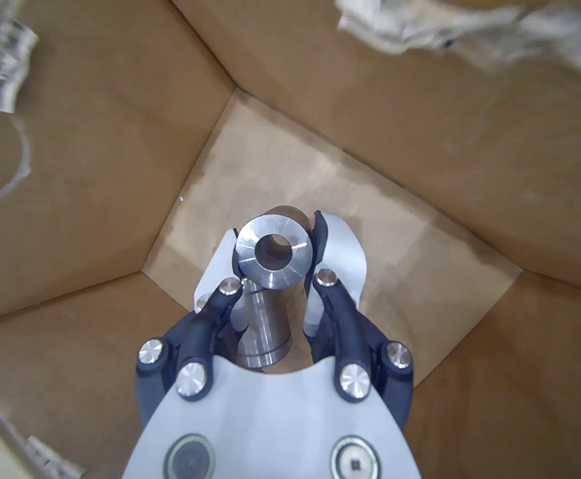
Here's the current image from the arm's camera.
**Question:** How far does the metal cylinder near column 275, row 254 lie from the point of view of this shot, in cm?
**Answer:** 11.2 cm

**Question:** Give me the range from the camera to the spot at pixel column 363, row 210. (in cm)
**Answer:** 17.8 cm

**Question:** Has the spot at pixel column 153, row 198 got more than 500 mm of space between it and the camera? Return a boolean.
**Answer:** False

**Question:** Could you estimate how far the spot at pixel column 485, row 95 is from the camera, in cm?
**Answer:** 5.1 cm

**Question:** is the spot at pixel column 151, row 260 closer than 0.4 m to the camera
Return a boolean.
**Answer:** True

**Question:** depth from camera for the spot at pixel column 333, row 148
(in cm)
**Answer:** 17.8 cm

